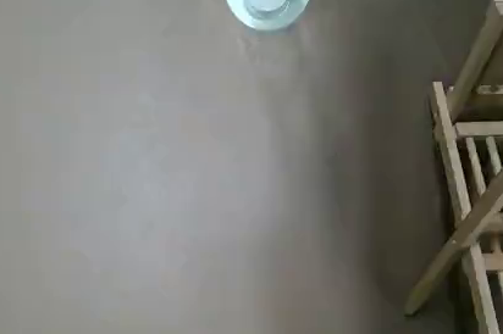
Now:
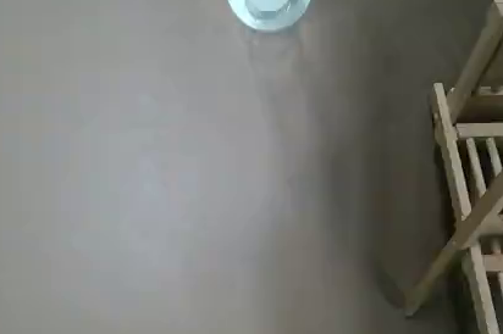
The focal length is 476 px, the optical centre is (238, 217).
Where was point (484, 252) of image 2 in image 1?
[484, 252]
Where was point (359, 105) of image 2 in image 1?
[358, 104]
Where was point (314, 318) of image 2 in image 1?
[314, 318]
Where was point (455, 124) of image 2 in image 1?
[455, 123]
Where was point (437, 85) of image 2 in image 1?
[436, 84]
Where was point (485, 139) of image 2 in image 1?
[484, 138]
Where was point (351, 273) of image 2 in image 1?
[350, 273]
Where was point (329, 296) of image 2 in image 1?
[328, 296]
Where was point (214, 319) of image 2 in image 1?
[213, 320]
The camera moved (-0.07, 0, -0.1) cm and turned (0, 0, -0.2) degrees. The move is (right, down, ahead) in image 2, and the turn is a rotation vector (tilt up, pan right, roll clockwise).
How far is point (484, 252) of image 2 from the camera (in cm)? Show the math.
In image 1: (484, 252)
Lens distortion: small
With the camera's turn undone = (484, 252) rotated by (0, 0, 0.2) degrees = (484, 253)
Parallax in y = 253 - 252 = 1 px, too small to triangulate
Depth ≈ 47.5 cm
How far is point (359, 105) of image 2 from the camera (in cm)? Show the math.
In image 1: (358, 104)
Lens distortion: small
With the camera's turn undone = (358, 104) rotated by (0, 0, 0.2) degrees = (358, 104)
Parallax in x = 358 - 359 = -1 px, too small to triangulate
Depth ≈ 56.0 cm
